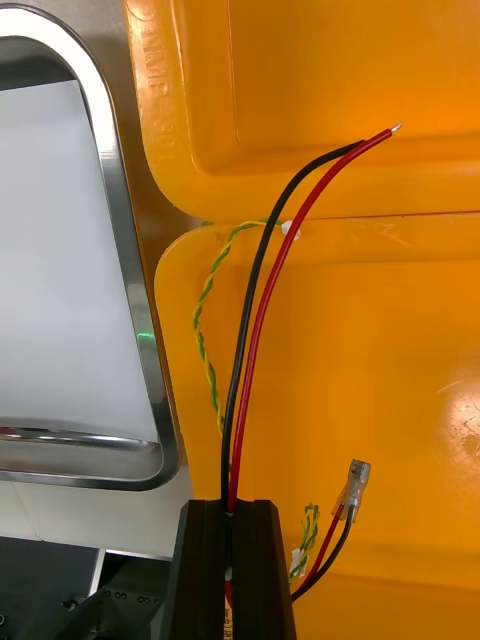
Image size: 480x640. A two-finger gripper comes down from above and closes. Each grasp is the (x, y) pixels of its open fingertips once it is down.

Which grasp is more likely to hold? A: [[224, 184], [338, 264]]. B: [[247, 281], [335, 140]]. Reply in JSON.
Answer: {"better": "A", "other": "blocked"}

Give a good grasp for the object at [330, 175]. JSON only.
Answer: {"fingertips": [[259, 172], [332, 238]]}

